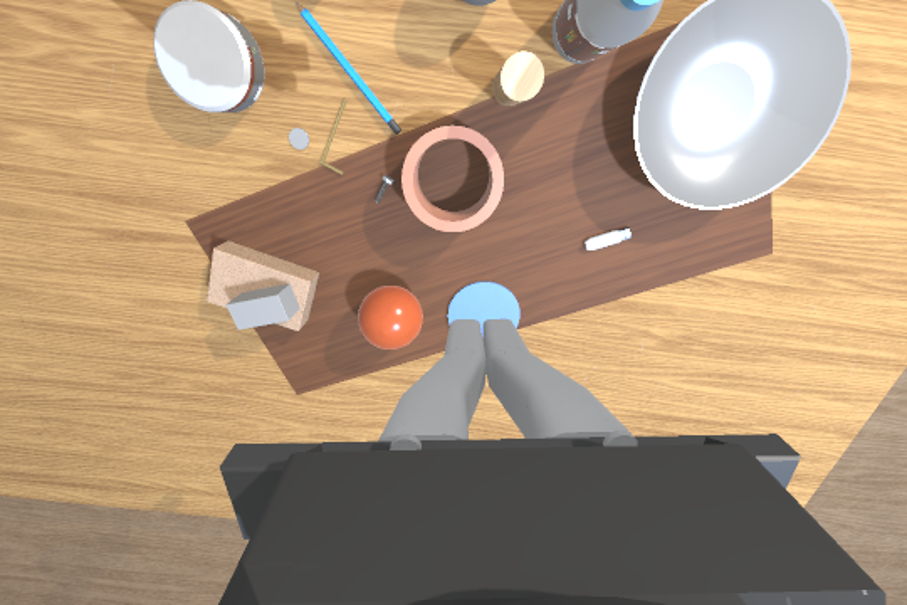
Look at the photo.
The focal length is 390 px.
wrist-cam TCP alignment to the hex key: Left 127 millimeters / up 50 millimeters
closest to fingertips between the cylinder seen at (518,79) and the pencil: The cylinder
distance from camera to the ball seen at (390,318): 406 millimeters
fingertips to the USB stick: 360 millimeters
the coaster seen at (484,303) forward distance from tips along the tool axis: 324 millimeters
the roll of tape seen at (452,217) or the point at (294,66) closer to end-of-arm tool: The roll of tape
